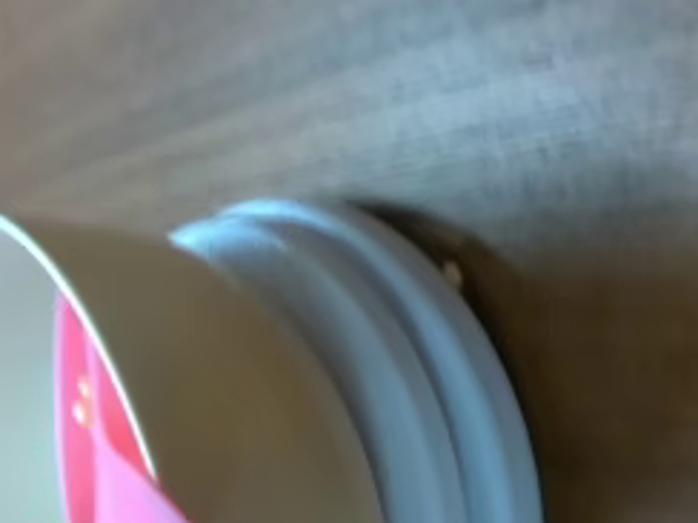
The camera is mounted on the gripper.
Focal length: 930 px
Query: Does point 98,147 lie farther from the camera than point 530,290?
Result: yep
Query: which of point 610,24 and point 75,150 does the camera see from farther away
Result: It would be point 75,150.
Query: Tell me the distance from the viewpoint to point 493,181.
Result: It's about 218 millimetres away.
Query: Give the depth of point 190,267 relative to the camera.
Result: Looks like 193 millimetres.
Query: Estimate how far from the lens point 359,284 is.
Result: Roughly 210 millimetres.
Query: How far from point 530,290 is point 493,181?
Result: Looks like 27 millimetres.
